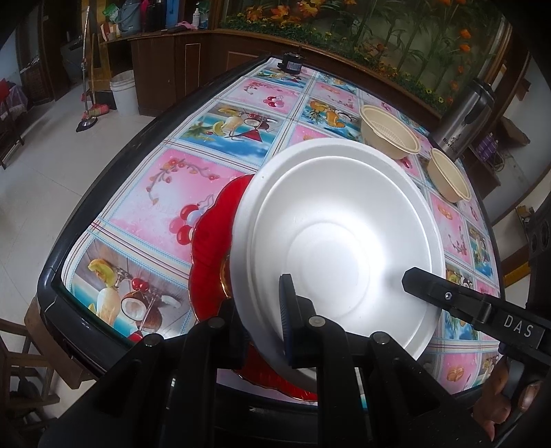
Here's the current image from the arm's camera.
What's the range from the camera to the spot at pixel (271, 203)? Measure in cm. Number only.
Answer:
11.8
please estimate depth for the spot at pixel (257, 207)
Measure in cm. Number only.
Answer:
10.5
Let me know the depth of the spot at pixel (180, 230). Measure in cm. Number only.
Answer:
19.3
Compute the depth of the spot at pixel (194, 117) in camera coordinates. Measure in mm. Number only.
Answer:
289
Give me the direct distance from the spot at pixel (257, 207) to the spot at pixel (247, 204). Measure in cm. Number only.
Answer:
0.6
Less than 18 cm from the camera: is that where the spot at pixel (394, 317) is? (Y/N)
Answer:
Y
